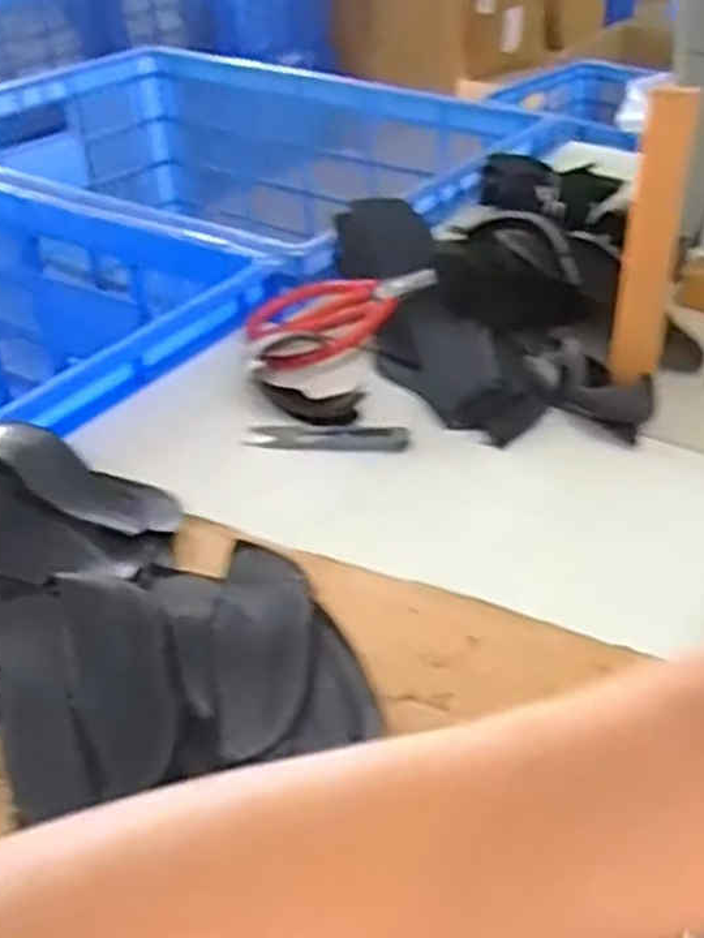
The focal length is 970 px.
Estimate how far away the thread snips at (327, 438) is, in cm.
60.6
